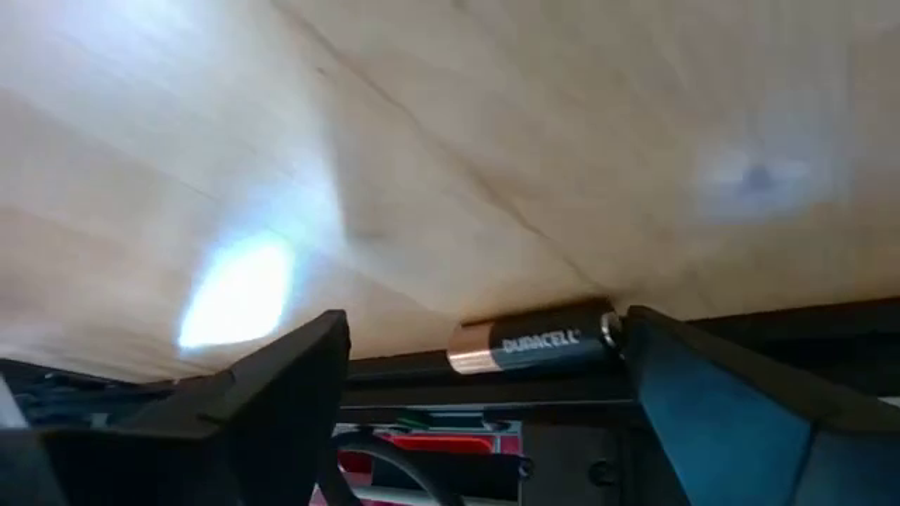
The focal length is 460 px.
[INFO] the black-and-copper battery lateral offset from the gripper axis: Right by 1.7 cm.
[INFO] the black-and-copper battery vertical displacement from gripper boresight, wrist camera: Down by 0.6 cm.
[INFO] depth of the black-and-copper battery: 11.7 cm.
